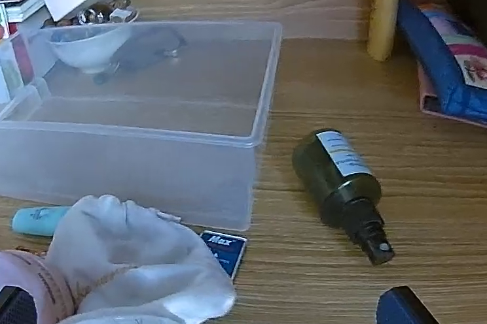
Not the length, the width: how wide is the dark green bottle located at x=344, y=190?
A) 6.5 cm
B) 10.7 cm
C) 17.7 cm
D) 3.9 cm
D)
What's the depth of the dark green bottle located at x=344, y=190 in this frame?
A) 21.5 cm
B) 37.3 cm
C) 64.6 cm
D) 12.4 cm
A)
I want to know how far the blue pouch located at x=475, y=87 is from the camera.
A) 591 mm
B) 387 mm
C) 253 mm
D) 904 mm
C)
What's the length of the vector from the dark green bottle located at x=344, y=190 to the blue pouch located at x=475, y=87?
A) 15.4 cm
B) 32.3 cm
A)
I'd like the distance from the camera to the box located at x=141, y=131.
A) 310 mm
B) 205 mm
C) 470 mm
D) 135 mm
B)
